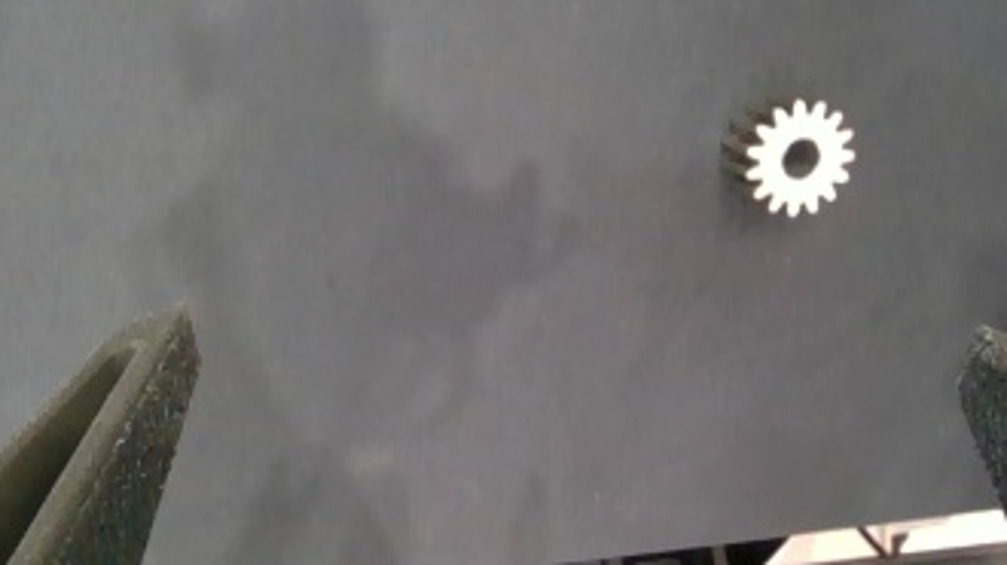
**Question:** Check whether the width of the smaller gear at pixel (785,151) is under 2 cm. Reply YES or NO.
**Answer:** NO.

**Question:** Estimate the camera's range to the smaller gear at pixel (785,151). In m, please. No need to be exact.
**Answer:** Depth: 0.37 m.

